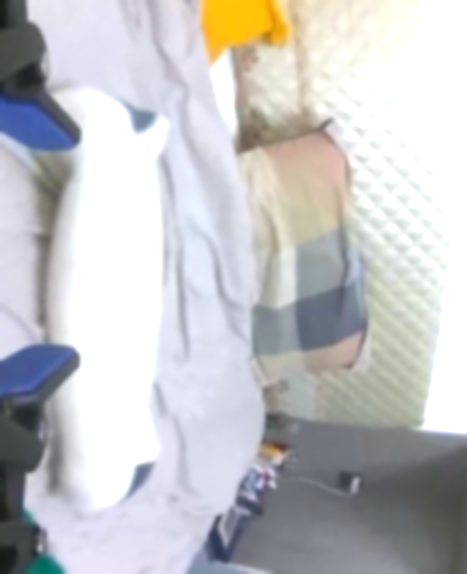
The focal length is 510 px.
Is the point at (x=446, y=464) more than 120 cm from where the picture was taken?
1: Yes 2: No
1
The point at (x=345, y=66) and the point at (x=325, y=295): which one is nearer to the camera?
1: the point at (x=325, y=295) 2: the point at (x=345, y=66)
2
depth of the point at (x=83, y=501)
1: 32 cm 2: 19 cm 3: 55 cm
3
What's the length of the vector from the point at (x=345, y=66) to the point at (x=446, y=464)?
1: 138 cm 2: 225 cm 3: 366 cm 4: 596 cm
1
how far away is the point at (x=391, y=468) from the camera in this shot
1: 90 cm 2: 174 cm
2
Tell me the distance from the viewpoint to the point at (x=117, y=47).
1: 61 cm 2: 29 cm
1
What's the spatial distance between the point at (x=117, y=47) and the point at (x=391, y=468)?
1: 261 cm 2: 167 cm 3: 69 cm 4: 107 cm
2
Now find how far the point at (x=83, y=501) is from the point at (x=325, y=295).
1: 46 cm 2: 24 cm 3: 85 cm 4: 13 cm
3
